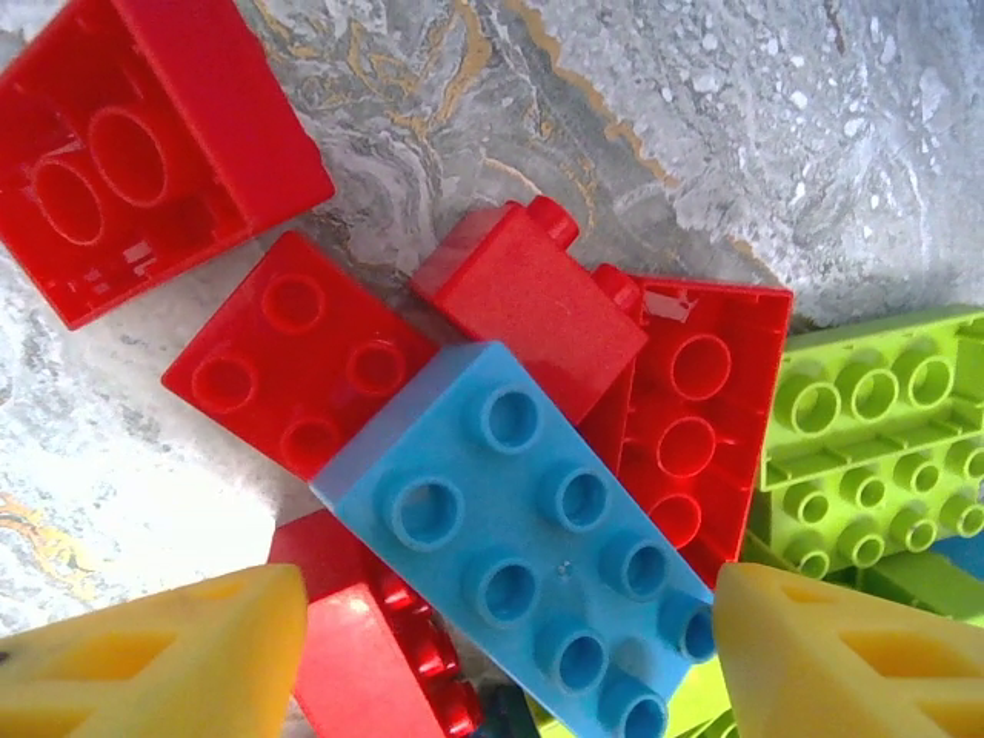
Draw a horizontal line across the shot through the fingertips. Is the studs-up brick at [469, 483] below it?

no

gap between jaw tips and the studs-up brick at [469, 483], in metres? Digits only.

0.020

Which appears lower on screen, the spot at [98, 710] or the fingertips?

the spot at [98, 710]

